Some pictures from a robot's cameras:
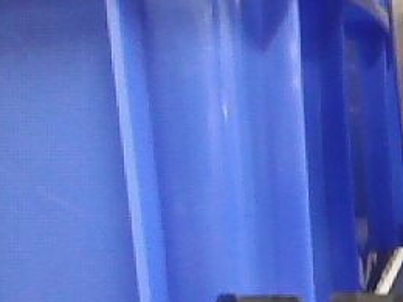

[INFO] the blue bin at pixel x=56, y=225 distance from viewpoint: 21.2 cm
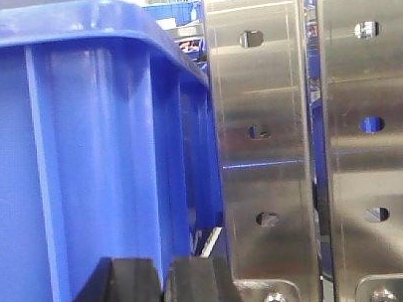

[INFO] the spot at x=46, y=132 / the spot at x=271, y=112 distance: 10.8 cm
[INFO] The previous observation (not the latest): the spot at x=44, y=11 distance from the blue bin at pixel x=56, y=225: 5.6 cm
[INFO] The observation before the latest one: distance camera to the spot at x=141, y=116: 19.7 cm
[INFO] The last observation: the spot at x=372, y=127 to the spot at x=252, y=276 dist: 10.3 cm
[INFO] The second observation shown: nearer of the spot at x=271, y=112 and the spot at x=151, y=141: the spot at x=151, y=141
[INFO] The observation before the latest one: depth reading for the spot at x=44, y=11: 20.4 cm
